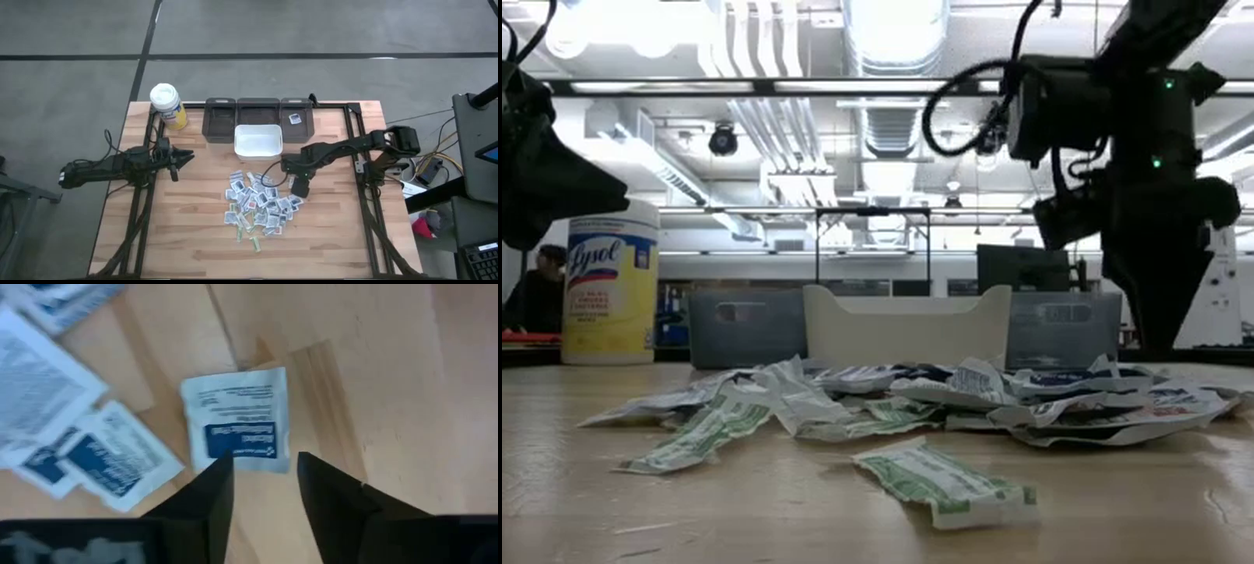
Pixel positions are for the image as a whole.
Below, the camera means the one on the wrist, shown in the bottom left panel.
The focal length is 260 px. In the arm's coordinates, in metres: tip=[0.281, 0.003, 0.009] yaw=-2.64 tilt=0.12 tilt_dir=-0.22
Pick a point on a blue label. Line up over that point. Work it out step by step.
Blue label: pixel (239, 429)
Spot straight below the gripper: (273, 450)
Gap right in the image ≈ -0.017 m
Gap up in the image ≈ 0.010 m
Image right, in the arm's axes = (cos(yaw), sin(yaw)) = (cos(-2.64), sin(-2.64)) = (-0.877, -0.481)
Image up, in the arm's axes = (-sin(yaw), cos(yaw)) = (0.481, -0.877)
Move = gap right * image right + gap up * image up = -0.017 * (-0.877, -0.481) + 0.010 * (0.481, -0.877) = (0.020, -0.001) m
Target = tip + move = (0.281, 0.003) + (0.020, -0.001) = (0.301, 0.002) m
Length of the move = sqrt(0.020^2 + (-0.001)^2) = 0.02002 m
Lined up to begin with (within 0.02 m)? 0.02002 >= 0.02, so no
